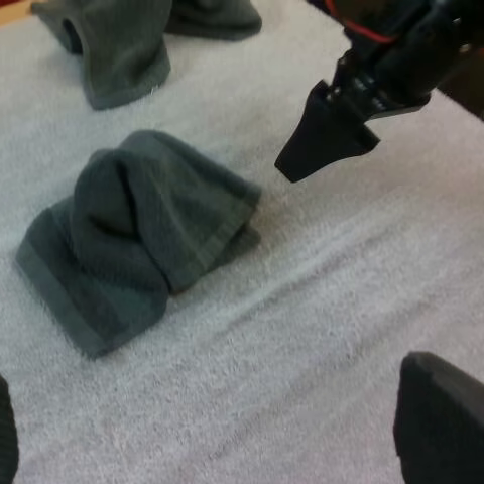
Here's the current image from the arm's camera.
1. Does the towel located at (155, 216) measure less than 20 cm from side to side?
Yes
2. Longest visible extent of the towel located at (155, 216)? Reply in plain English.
Roughly 19 cm.
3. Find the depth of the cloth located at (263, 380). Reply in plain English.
46 cm, roughly.
